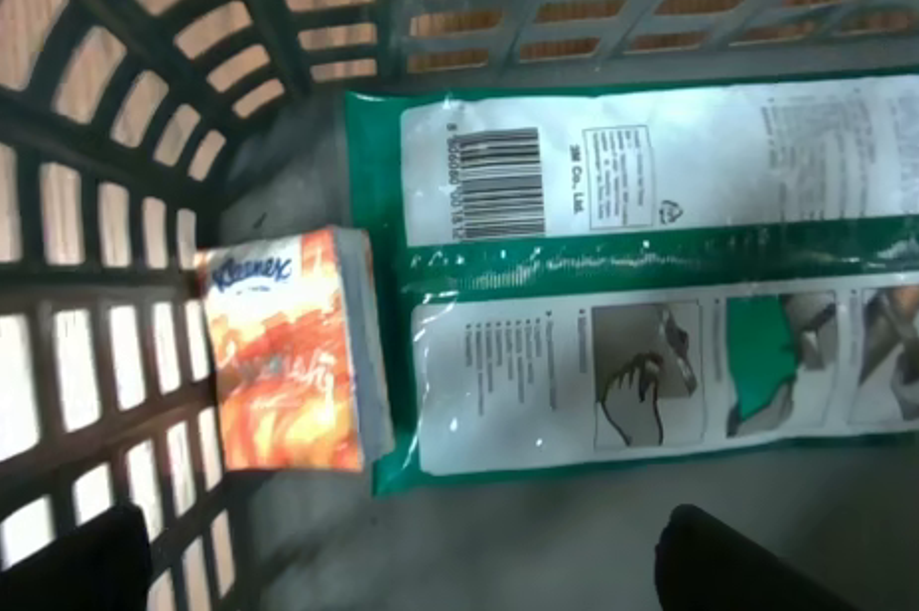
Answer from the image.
Q1. pointing line of jaws within 0.84 in of the orange tissue pack
A1. No.

Q2. pointing line of jaws within 2 in of the green-and-white packet
A2. No.

Q3. Is the green-and-white packet beyond where the jaws end up after a 4 in advance along their pointing direction?
A3. Yes.

Q4. The orange tissue pack — depth? Measure in inches.
A4. 7.8

